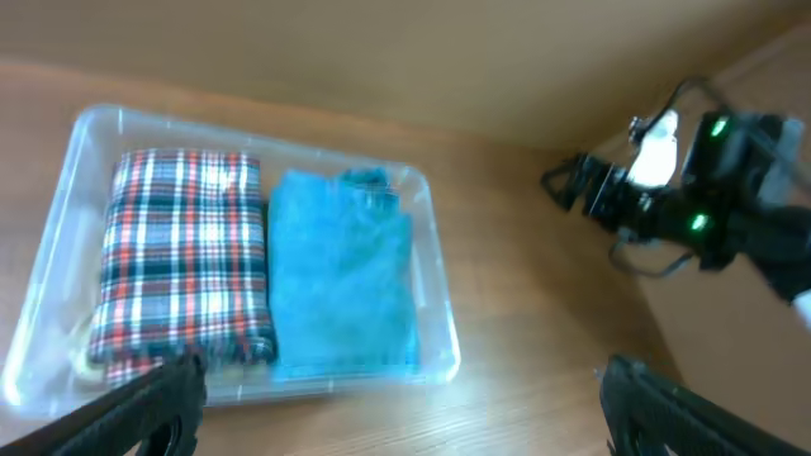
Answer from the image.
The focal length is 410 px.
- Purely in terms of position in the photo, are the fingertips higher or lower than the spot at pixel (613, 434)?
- The fingertips are higher in the photo.
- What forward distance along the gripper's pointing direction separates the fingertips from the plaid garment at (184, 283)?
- 0.243 m forward.
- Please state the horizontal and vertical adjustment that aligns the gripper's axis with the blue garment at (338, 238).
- It's 0.077 m left and 0.145 m down.
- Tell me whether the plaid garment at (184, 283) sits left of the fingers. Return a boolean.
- True
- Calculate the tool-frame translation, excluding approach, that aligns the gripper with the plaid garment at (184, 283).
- Move 0.204 m left and 0.137 m down.
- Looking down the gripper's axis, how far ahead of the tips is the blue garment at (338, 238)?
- 0.345 m from the fingertips.
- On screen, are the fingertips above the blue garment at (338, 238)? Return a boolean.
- False.
